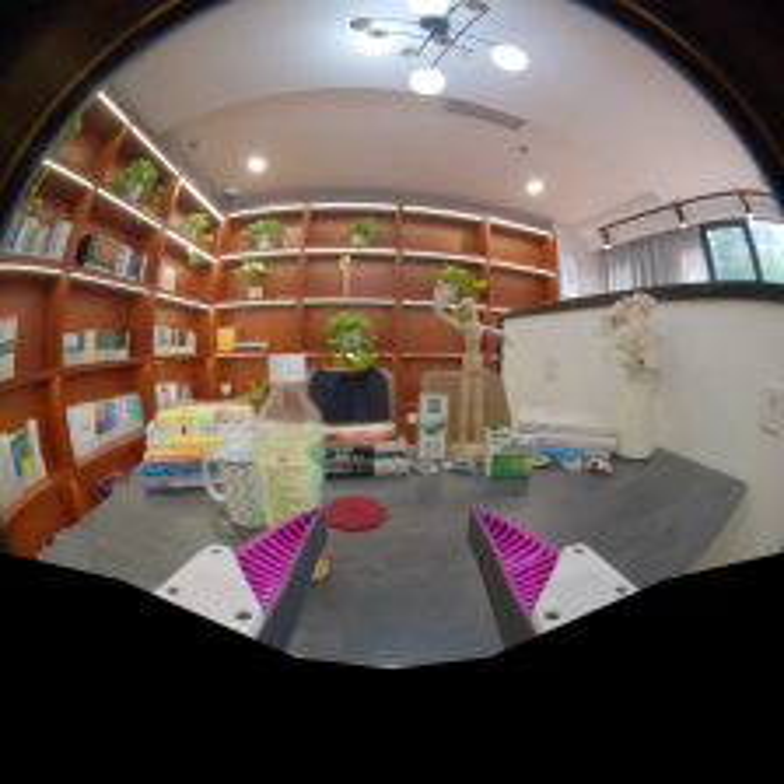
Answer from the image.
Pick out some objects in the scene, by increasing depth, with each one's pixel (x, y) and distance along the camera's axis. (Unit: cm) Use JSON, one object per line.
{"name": "clear plastic bottle", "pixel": [288, 425], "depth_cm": 23.0}
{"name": "patterned white mug", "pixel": [243, 488], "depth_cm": 32.0}
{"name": "red round coaster", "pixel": [348, 512], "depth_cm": 39.1}
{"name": "green and white box", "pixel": [509, 449], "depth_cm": 50.3}
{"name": "white flower vase", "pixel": [635, 421], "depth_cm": 51.4}
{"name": "green and white box", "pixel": [432, 425], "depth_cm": 59.8}
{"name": "chair", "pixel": [337, 393], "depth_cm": 124.4}
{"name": "chair", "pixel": [495, 411], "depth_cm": 126.2}
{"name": "green potted plant", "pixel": [197, 225], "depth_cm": 168.6}
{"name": "green potted plant", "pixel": [267, 232], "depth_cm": 216.7}
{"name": "green potted plant", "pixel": [253, 267], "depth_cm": 219.0}
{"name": "green potted plant", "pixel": [365, 232], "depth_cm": 230.8}
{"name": "green potted plant", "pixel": [351, 337], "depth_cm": 237.9}
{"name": "green potted plant", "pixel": [453, 285], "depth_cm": 239.6}

